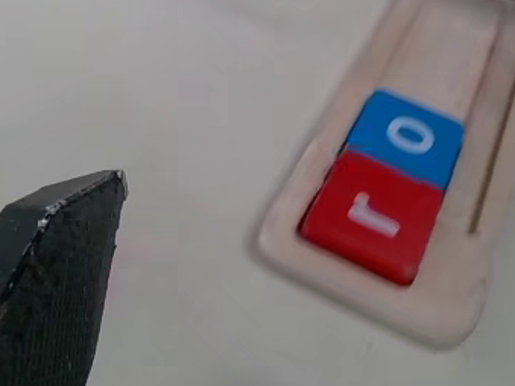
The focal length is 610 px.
the blue tile span across = 32 millimetres.
